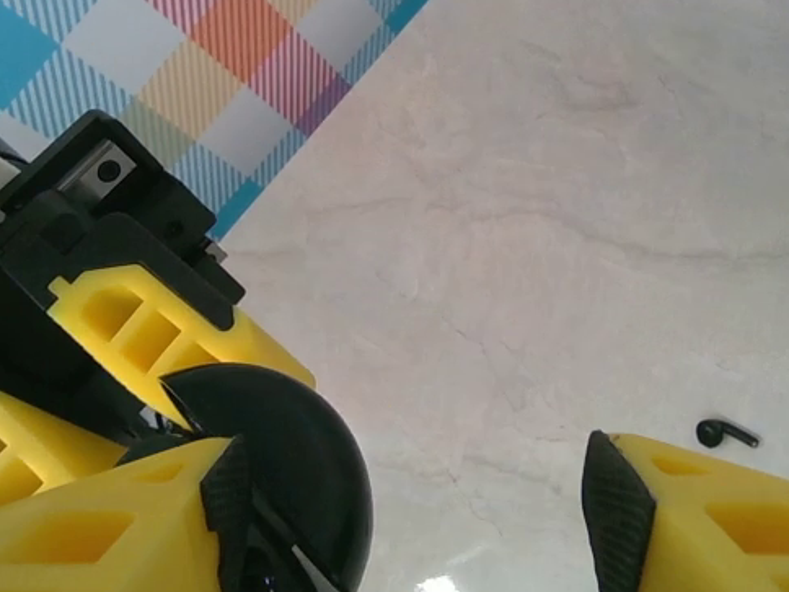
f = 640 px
Operator: Which half of the picture (right or left) would you mask so that the black earbud at (724,428) disappears?
Robot: right
Operator: Hooking the black earbud at (724,428) and towing it leftward across the picture would take it which way, away from the centre or toward the centre?
Robot: toward the centre
